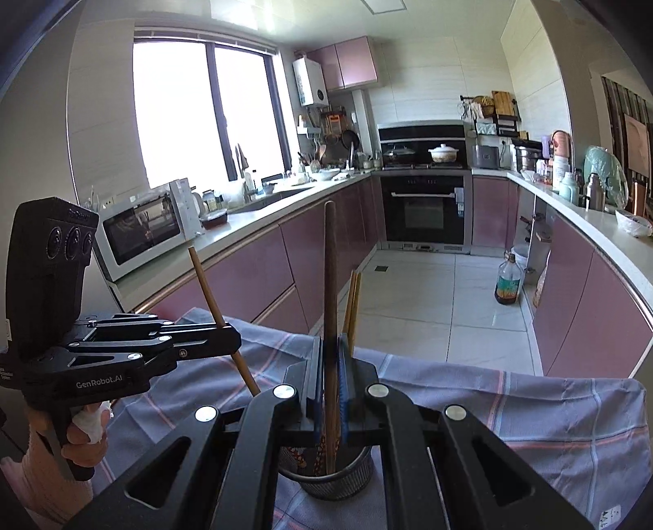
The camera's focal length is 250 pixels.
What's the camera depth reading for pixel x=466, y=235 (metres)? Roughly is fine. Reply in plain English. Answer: Seen from the camera, pixel x=466, y=235 lies at a depth of 2.0 metres.
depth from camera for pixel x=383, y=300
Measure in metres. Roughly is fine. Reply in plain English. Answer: Looking through the camera, pixel x=383, y=300 is about 1.7 metres away.
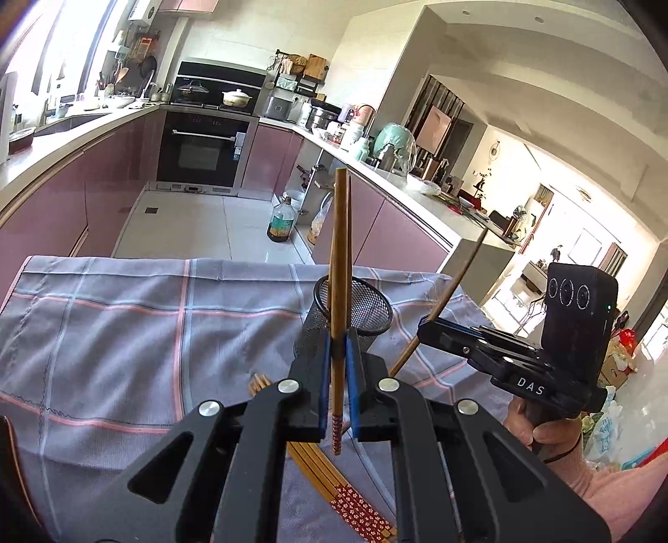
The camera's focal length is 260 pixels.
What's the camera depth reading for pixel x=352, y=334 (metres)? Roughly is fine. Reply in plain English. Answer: Seen from the camera, pixel x=352, y=334 lies at a depth of 0.1 metres.
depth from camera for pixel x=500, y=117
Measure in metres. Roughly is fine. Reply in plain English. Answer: Looking through the camera, pixel x=500, y=117 is about 3.1 metres away.
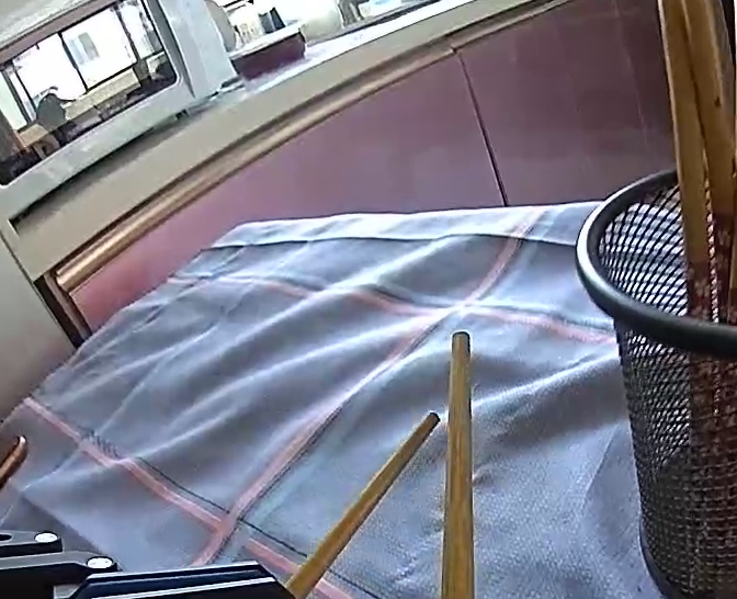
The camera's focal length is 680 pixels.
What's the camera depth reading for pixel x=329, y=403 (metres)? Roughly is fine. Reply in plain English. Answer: Seen from the camera, pixel x=329, y=403 lies at a depth of 0.3 metres.
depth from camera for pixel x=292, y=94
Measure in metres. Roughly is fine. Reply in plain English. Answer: Looking through the camera, pixel x=292, y=94 is about 0.8 metres away.
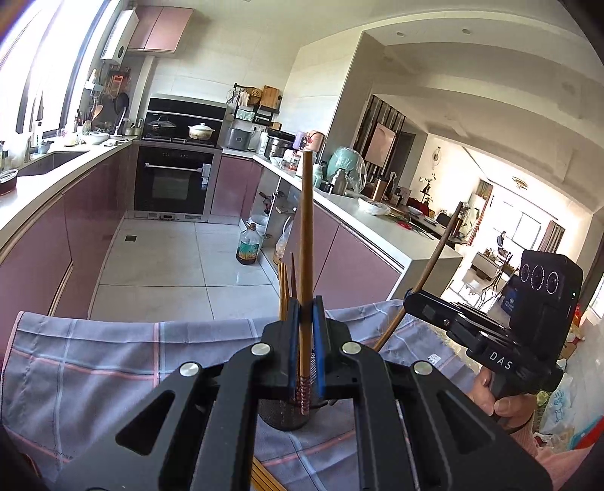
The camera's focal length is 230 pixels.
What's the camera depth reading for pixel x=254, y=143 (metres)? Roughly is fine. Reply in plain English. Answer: Seen from the camera, pixel x=254, y=143 lies at a depth of 2.4 metres.
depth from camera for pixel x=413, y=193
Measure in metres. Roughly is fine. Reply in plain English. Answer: Looking through the camera, pixel x=413, y=193 is about 4.3 metres away.
